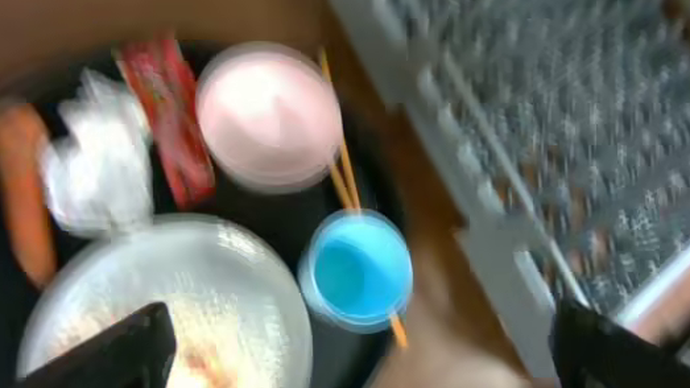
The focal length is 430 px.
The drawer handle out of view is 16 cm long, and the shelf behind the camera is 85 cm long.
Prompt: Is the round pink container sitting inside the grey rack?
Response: No, the pink container is outside the rack, on the dark round surface to its left.

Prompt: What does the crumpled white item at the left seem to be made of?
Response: Thin plastic or paper

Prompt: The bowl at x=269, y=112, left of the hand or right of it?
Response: Left.

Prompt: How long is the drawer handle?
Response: 16 cm

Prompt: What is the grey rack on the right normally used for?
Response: It is normally used for holding washed dishes while they drain and dry.

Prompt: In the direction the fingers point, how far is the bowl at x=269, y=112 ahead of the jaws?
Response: 323 mm.

